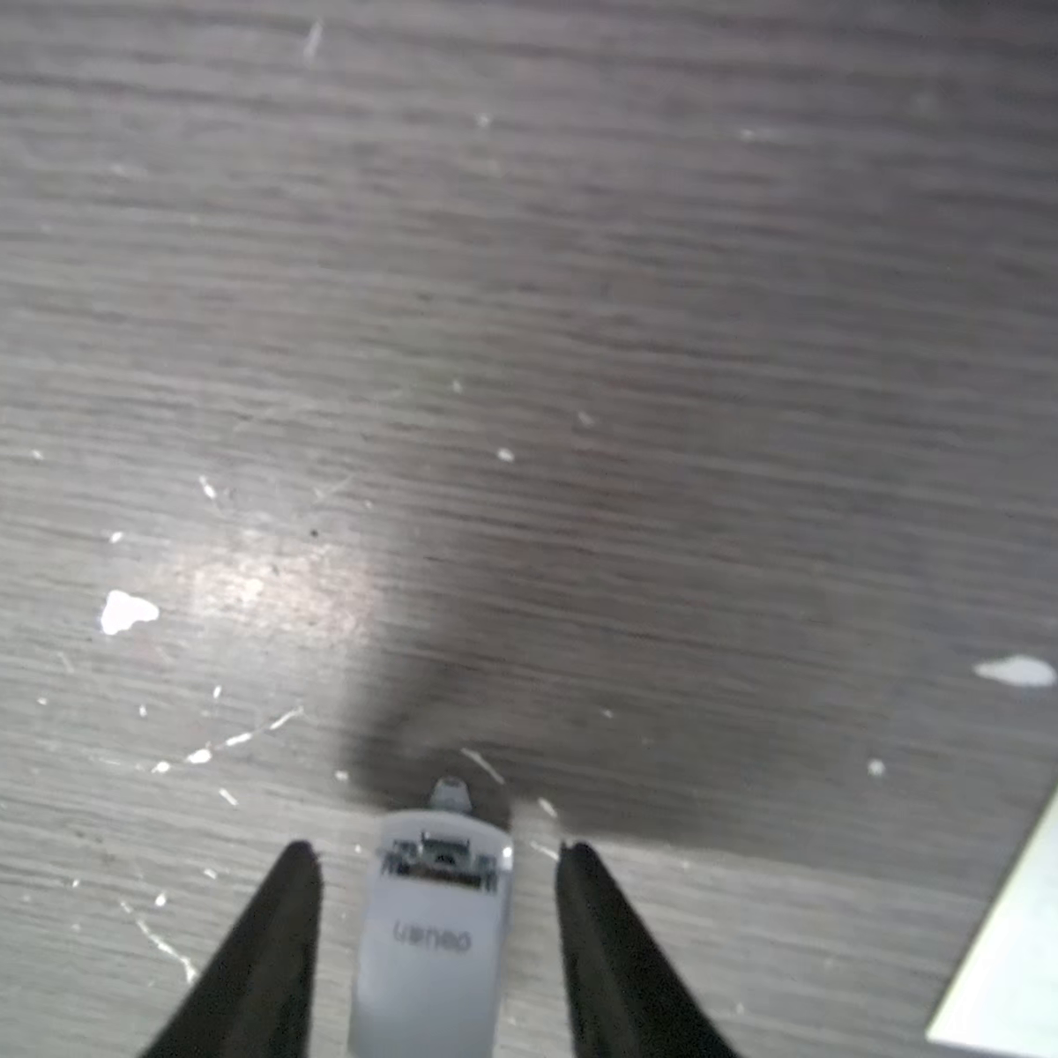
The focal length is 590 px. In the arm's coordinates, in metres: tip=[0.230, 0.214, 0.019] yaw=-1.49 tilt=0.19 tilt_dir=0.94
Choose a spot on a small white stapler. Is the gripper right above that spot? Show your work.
Small white stapler: at (433, 936)
Spot straight below the gripper: (459, 871)
Gap right in the image: about -0.002 m
Gap up in the image: about 0.001 m
Image right, in the arm's axes = (cos(yaw), sin(yaw)) = (cos(-1.49), sin(-1.49)) = (0.081, -0.997)
Image up, in the arm's axes = (-sin(yaw), cos(yaw)) = (0.997, 0.081)
Move = gap right * image right + gap up * image up = -0.002 * (0.081, -0.997) + 0.001 * (0.997, 0.081) = (0.001, 0.002) m
New position = tip + move = (0.230, 0.214) + (0.001, 0.002) = (0.231, 0.216) m
Length of the move = sqrt(0.001^2 + 0.002^2) = 0.002 m
Lined up (within 0.02 m)? 0.002 < 0.02, so yes
